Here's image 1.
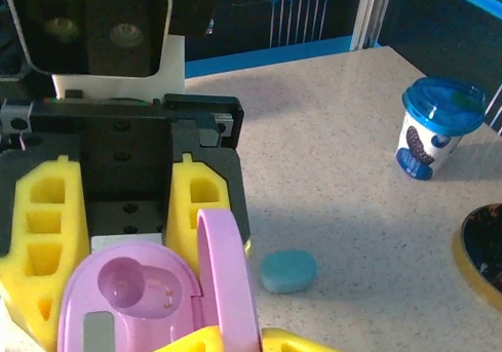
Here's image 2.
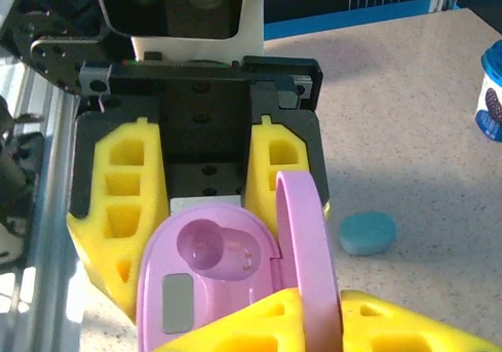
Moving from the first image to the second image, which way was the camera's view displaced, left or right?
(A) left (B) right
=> (A)
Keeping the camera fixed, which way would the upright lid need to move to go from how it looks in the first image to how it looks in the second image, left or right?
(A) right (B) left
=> (A)
